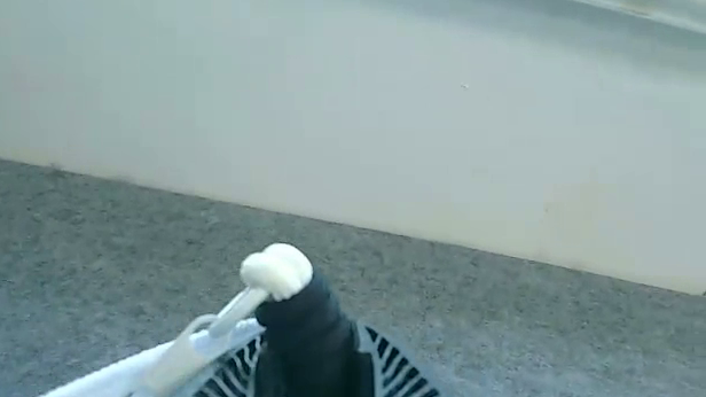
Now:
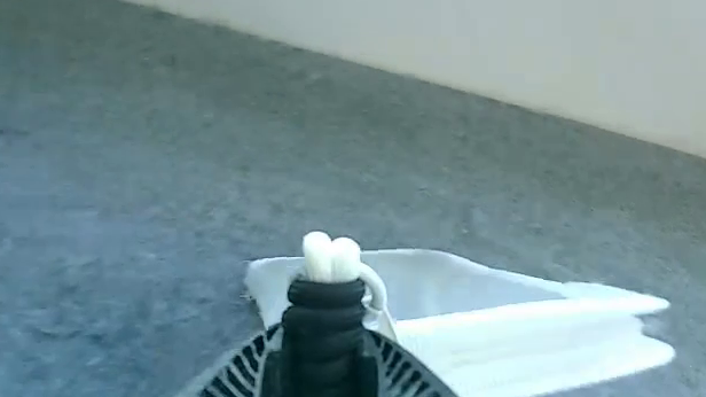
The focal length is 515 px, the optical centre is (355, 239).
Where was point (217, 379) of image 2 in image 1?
on the gripper
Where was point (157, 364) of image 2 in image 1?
out of view
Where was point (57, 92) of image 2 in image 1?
out of view
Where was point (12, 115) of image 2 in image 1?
out of view
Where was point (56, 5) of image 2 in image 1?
out of view
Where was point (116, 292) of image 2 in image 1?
out of view
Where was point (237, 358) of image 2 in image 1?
on the gripper
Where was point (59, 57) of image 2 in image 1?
out of view
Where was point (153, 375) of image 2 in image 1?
out of view
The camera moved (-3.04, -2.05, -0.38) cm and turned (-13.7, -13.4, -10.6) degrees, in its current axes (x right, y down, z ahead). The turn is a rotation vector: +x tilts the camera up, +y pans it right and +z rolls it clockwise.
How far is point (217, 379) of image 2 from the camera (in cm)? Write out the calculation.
Match in image 1: it moves with the camera, so can't triangulate
Depth by eye ≈ 9.8 cm
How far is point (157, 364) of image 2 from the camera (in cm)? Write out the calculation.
Match in image 1: out of view, so can't triangulate
Depth by eye ≈ 28.6 cm
